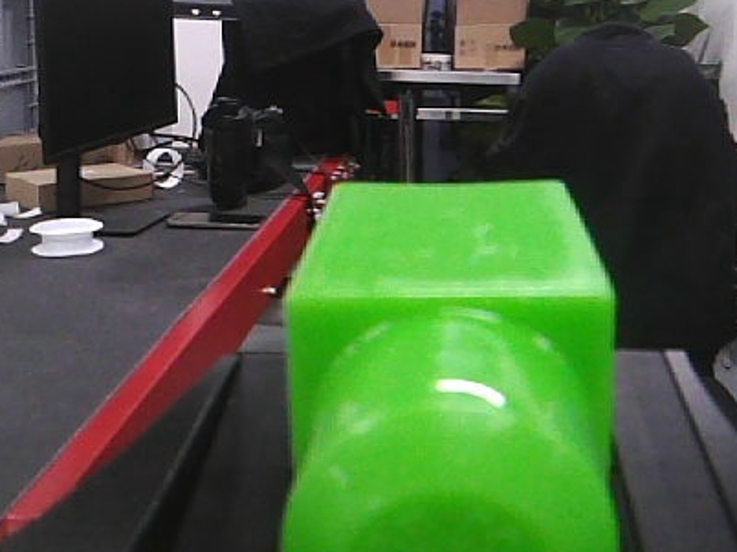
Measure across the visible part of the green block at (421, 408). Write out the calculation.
Physical size ≈ 3.1 cm
Endpoints: (290, 408), (613, 408)
Size in the image = 613 − 290 = 323 px
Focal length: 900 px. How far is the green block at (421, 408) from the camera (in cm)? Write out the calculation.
Depth = focal length × physical size ÷ size in the image = 900 × 3.1 ÷ 323 = 8.6 cm
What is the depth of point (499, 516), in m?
0.073
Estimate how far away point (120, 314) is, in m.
1.138
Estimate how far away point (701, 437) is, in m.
0.094
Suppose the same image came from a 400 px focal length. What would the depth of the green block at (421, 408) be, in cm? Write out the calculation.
Depth = focal length × physical size ÷ size in the image = 400 × 3.1 ÷ 323 = 3.8 cm
